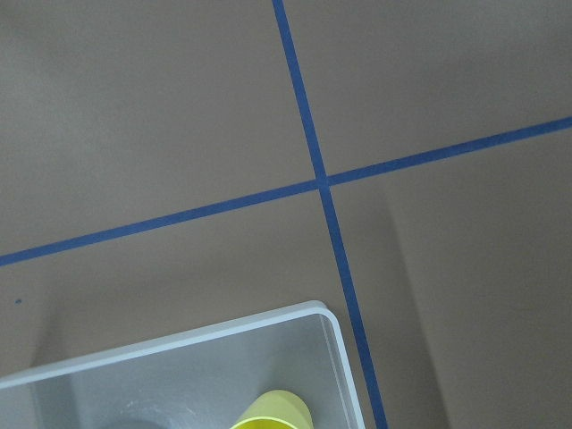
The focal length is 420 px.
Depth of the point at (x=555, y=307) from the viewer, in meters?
0.362 meters.
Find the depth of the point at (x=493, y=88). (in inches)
14.8 inches.
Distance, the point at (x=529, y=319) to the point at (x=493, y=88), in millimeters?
208 millimeters.
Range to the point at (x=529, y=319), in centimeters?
36.3 centimeters.
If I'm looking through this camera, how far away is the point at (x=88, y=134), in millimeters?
411 millimeters.
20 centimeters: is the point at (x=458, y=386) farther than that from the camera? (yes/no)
Yes.
